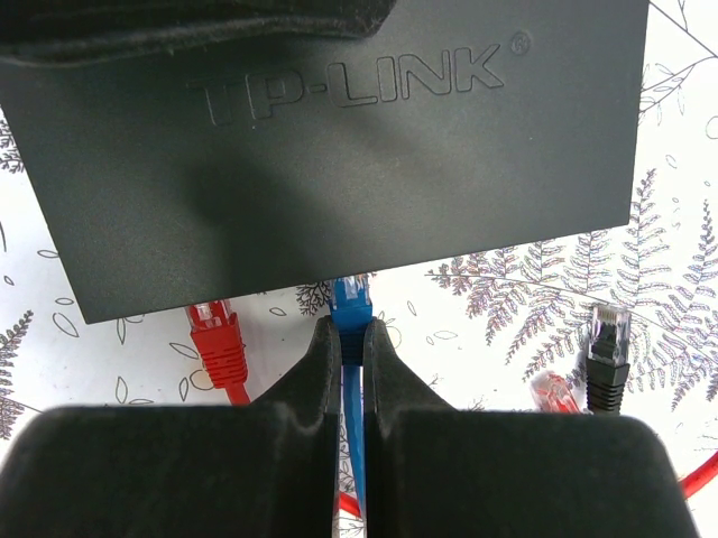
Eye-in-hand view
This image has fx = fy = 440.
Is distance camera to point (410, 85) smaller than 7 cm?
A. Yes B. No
B. No
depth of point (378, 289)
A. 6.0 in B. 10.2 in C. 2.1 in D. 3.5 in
A. 6.0 in
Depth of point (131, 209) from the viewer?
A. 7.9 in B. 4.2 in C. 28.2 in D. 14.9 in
B. 4.2 in
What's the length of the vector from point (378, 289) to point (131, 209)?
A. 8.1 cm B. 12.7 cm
A. 8.1 cm
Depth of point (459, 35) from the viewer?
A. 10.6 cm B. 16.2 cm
A. 10.6 cm
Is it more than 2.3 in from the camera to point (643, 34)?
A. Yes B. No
A. Yes
